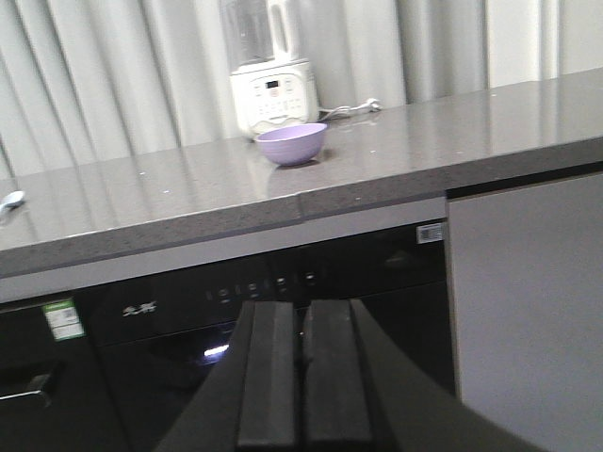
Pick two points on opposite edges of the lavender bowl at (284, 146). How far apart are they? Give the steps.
Real size: about 11.2 cm
Edge pixels: (262, 150), (323, 140)
Size in the image = sqrt((323 - 262)^2 + (150 - 140)^2) = 62 px
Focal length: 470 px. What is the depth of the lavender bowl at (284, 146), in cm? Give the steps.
Depth = focal length * real size / size in the image = 470 * 11.2 / 62 = 84.9 cm
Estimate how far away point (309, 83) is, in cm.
111.8
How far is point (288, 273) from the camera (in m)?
0.750
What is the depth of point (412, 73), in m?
1.298
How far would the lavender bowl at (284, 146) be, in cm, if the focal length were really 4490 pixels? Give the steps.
Depth = focal length * real size / size in the image = 4490 * 11.2 / 62 = 811.1 cm
